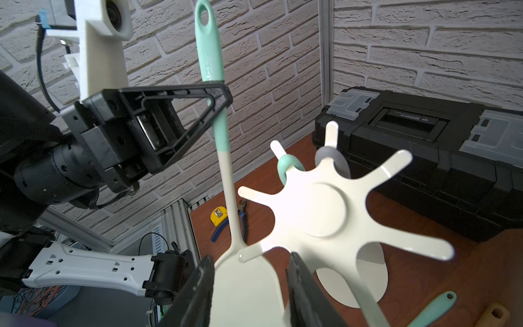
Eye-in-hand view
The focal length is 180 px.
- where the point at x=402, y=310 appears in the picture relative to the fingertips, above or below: Below.
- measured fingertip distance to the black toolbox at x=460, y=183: 43.8 cm.
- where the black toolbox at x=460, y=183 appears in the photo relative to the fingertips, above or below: Above.
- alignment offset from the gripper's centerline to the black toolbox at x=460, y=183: Right: 36.9 cm and down: 9.2 cm.
